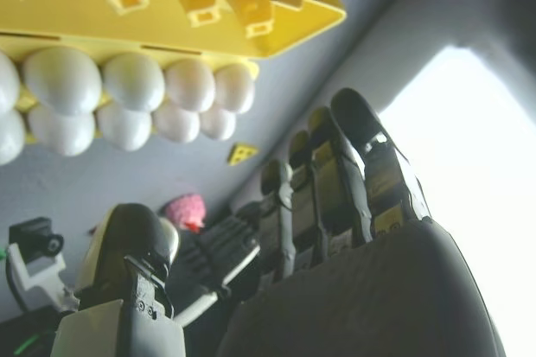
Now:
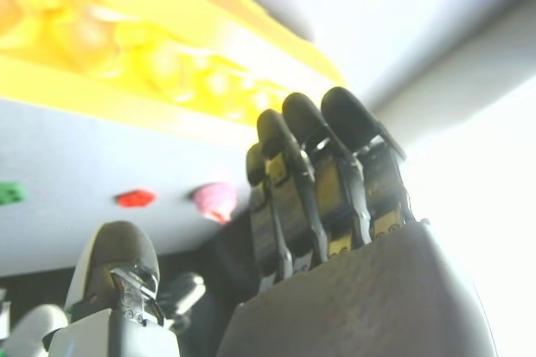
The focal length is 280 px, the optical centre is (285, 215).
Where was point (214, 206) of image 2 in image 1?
[186, 218]
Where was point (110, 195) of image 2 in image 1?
[85, 232]
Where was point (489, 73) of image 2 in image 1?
[403, 48]
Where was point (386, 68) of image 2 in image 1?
[305, 63]
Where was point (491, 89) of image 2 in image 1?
[407, 64]
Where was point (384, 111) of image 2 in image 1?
[321, 97]
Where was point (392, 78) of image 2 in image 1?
[316, 68]
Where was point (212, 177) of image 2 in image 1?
[176, 193]
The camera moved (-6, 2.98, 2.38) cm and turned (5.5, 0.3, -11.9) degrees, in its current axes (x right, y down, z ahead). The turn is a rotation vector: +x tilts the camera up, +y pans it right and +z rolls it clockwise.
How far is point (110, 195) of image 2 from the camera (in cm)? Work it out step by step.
Match in image 1: (85, 232)
Lens distortion: small
Without the rotation = (85, 232) rotated by (-5.5, -0.3, 11.9) degrees = (80, 217)
Parallax in x = 80 - 110 = -30 px
Pixels from centre = 80 - 285 = -205 px
Depth = (focal length * move right - pixels from centre * move ahead) / parallax = (280 * (-6) - (-205) * 2.38) / (-30) = (-1680 - (-487.9)) / (-30) = -1192.1 / (-30) = 39.7 cm
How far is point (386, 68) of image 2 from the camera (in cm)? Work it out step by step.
Match in image 1: (305, 63)
Lens distortion: small
Without the rotation = (305, 63) rotated by (-5.5, -0.3, 11.9) degrees = (330, 103)
Parallax in x = 330 - 386 = -56 px
Pixels from centre = 330 - 285 = 45 px
Depth = (focal length * move right - pixels from centre * move ahead) / parallax = (280 * (-6) - 45 * 2.38) / (-56) = (-1680 - 107.1) / (-56) = -1787.1 / (-56) = 31.9 cm
